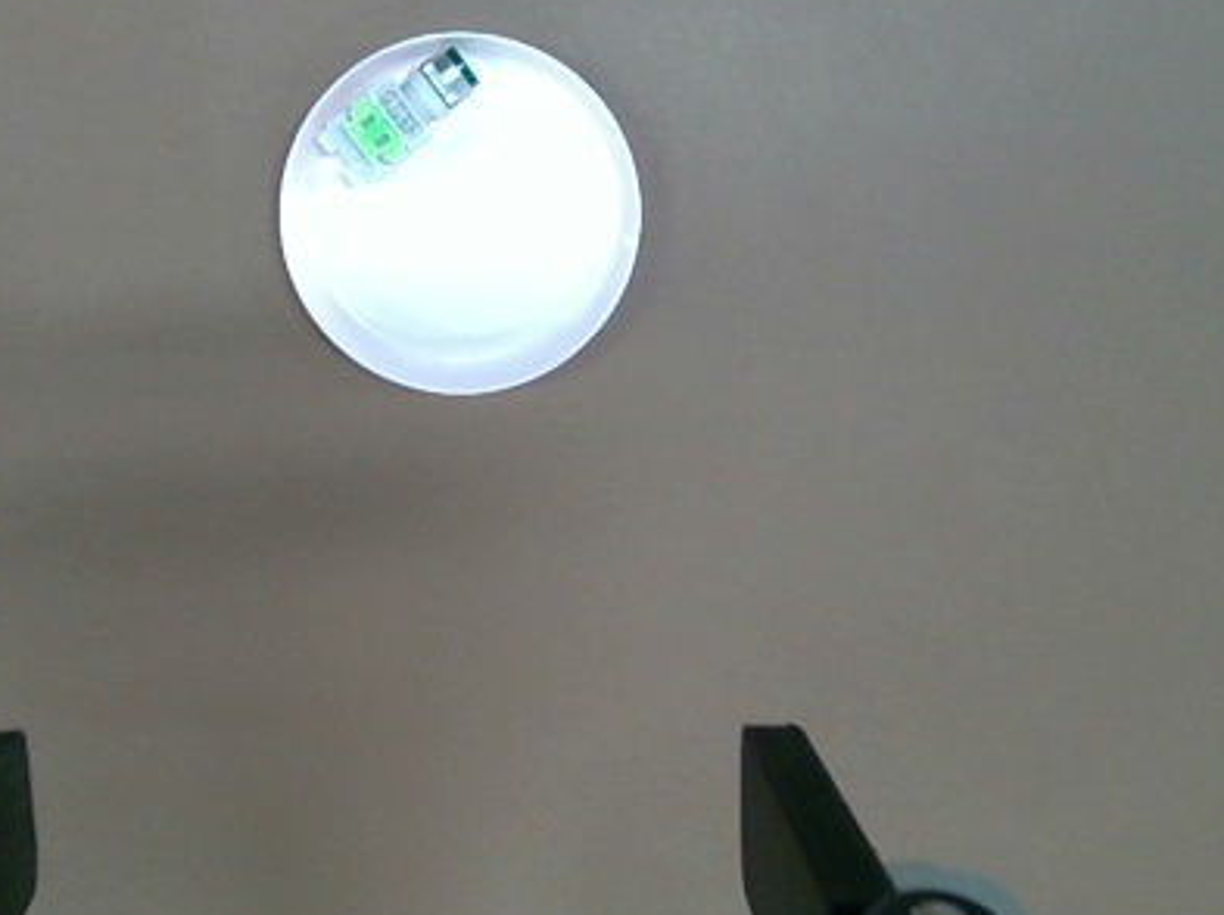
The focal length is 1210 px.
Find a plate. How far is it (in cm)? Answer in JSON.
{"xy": [468, 269], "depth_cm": 62.6}
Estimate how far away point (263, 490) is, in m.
0.652
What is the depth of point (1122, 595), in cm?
64.6
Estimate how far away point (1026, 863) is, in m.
0.668
